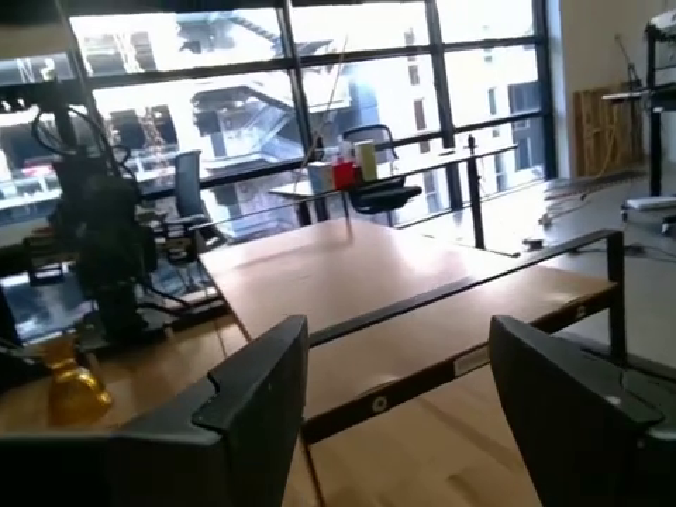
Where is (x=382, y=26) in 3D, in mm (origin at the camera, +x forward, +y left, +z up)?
(3874, -384, 1951)

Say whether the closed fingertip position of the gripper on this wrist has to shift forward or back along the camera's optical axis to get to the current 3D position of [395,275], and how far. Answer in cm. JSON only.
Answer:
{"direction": "forward", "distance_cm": 23.8}

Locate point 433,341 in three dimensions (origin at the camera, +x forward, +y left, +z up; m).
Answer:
(0.231, -0.049, -0.045)

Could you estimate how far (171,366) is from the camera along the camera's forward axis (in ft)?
2.013

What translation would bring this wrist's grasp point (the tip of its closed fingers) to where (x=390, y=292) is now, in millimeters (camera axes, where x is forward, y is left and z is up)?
(206, -20, -8)

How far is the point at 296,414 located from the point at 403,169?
2.742 meters

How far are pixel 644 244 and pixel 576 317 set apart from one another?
325.5cm

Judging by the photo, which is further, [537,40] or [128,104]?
[537,40]

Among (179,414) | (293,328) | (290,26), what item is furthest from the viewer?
(290,26)

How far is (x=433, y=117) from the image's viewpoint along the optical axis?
13.729 ft

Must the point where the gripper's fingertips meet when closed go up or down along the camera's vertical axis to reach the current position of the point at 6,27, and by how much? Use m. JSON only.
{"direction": "up", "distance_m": 1.306}

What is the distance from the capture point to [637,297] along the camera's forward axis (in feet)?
7.214

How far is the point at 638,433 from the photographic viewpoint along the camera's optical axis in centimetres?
5.6

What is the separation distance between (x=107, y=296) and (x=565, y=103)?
517.1 cm

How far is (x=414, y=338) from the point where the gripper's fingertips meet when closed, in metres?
0.135

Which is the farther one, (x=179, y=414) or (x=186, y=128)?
(x=186, y=128)

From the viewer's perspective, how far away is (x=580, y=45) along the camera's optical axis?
4630mm

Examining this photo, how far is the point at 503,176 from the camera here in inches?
185.56

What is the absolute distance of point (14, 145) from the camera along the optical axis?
113.53 inches

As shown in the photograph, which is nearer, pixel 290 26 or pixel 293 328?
pixel 293 328

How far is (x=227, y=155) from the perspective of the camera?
11.435 ft

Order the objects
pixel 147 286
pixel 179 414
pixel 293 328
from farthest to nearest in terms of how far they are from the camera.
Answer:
pixel 147 286 > pixel 293 328 > pixel 179 414

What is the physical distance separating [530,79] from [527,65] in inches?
5.75

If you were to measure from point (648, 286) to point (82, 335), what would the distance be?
2.571m

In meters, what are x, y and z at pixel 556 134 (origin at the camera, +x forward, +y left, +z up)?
(4.964, -2.462, 1.338)

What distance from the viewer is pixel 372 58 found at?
12.668 feet

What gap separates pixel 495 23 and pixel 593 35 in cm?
121.8
